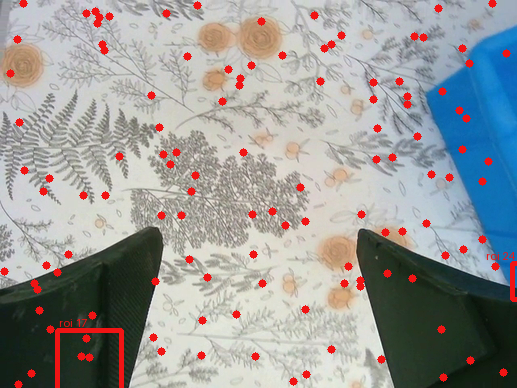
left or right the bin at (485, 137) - Right.
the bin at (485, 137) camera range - 22.3 centimeters.
